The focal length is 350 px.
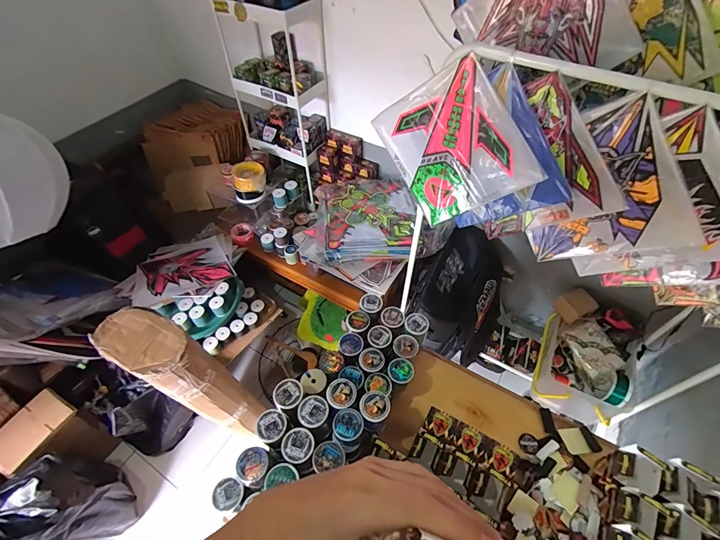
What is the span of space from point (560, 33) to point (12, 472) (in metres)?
2.04

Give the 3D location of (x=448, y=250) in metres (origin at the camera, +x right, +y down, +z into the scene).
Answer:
(0.357, -0.077, 1.408)

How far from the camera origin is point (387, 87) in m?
1.30

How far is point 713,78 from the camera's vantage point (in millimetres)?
732

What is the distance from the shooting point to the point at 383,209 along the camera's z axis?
1.39 m

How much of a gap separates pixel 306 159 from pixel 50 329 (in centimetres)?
108.4

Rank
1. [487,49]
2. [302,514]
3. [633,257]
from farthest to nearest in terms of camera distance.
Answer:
[633,257]
[487,49]
[302,514]

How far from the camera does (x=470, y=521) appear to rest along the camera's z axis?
0.694 feet

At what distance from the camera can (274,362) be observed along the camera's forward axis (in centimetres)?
168.2

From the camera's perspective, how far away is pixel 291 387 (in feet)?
2.15

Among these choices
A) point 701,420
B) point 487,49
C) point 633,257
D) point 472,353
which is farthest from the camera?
point 472,353

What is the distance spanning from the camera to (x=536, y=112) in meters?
0.74

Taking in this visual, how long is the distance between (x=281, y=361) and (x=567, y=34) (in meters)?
1.57

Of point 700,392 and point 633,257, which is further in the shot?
point 700,392

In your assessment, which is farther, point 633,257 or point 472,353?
point 472,353

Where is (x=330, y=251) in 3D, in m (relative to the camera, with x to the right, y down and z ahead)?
(-0.109, -0.068, 1.276)

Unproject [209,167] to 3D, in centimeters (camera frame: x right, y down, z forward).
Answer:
(-76.1, -51.8, 177.2)

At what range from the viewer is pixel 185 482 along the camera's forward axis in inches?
54.29

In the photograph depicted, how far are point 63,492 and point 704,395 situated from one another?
1.99 meters

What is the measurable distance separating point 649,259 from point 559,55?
1.773ft

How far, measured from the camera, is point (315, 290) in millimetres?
1552

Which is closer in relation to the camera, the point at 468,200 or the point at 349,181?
the point at 468,200

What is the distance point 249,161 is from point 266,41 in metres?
0.46
